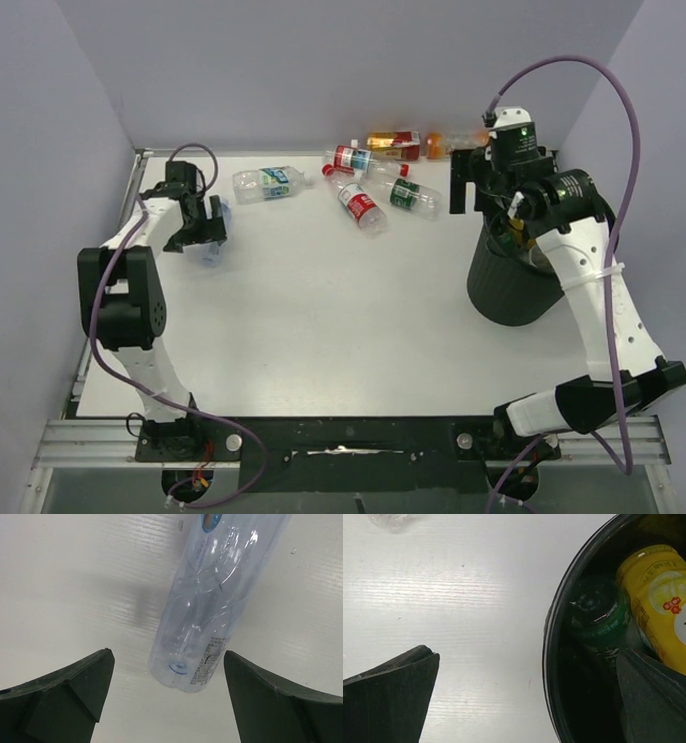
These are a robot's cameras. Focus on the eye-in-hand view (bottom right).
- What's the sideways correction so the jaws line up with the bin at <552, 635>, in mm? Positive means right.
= +16
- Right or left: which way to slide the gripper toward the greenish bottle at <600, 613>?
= right
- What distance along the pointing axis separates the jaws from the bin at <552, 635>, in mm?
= 31
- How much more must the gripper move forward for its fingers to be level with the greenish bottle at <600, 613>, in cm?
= 10
